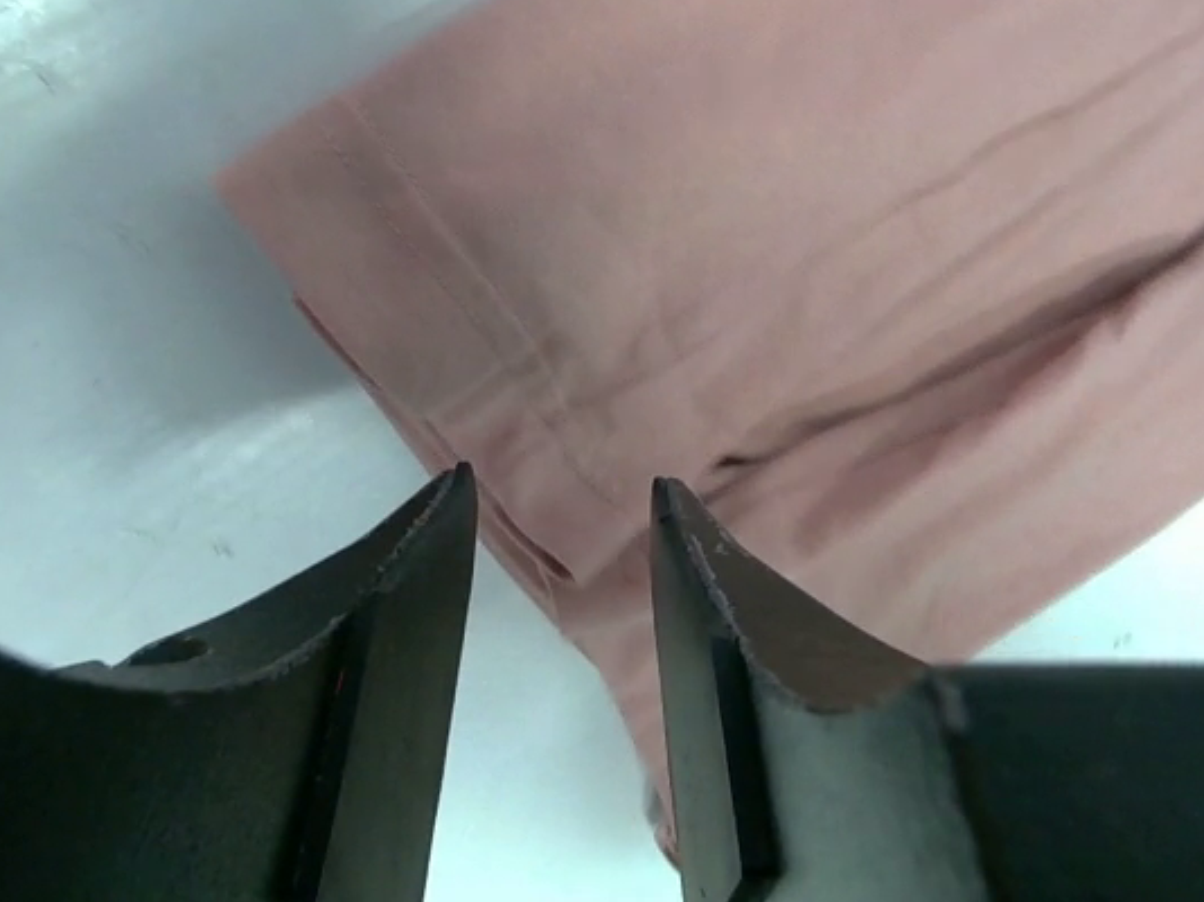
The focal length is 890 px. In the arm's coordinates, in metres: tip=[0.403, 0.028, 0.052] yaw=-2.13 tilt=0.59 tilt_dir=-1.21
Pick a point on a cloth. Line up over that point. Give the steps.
Cloth: at (866, 197)
Where the gripper would land: (508, 416)
Offset right in the image ≈ 0.085 m
Offset up in the image ≈ 0.037 m
Image right, in the arm's axes = (cos(yaw), sin(yaw)) = (cos(-2.13), sin(-2.13)) = (-0.531, -0.848)
Image up, in the arm's axes = (-sin(yaw), cos(yaw)) = (0.848, -0.531)
Move = offset right × image right + offset up × image up = 0.085 × (-0.531, -0.848) + 0.037 × (0.848, -0.531) = (-0.014, -0.092) m
New position = tip + move = (0.403, 0.028) + (-0.014, -0.092) = (0.389, -0.064) m
Length of the move = √((-0.014)² + (-0.092)²) = 0.093 m
Lined up already (within 0.02 m)? 0.093 ≥ 0.02, so no
